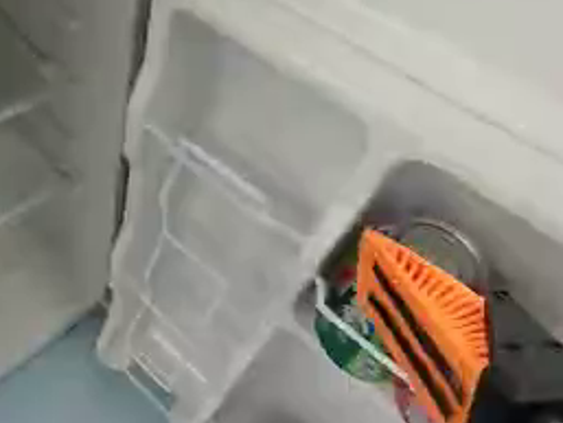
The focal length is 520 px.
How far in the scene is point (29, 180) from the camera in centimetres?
63.3

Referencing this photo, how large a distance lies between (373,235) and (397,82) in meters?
0.12

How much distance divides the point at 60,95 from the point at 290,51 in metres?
0.34

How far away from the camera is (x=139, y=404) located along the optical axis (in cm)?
73.4

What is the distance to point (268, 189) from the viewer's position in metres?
0.36

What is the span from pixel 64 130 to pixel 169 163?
0.24 m

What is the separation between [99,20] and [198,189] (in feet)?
0.57

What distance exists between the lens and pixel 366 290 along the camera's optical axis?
0.627ft

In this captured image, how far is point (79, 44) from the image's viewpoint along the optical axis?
449 mm

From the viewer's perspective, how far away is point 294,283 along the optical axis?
0.38m

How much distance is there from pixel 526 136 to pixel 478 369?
16.5 centimetres

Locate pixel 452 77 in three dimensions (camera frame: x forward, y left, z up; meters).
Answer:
(0.279, -0.082, 0.067)

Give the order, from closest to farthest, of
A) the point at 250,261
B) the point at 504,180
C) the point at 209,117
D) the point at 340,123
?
the point at 504,180 < the point at 340,123 < the point at 209,117 < the point at 250,261

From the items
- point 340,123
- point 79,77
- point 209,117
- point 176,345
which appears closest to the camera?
point 340,123

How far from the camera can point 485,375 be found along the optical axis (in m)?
0.13

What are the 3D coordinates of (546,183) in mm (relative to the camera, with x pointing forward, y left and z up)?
(262, -112, 15)

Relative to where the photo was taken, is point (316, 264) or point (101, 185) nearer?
point (316, 264)

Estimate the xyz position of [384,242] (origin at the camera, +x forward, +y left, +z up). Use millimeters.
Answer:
(179, -30, -9)

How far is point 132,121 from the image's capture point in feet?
1.16

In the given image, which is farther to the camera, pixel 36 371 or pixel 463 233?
pixel 36 371

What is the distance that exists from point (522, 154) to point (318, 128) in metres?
0.10

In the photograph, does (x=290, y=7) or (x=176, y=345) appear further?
(x=176, y=345)

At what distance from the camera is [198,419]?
1.978 feet
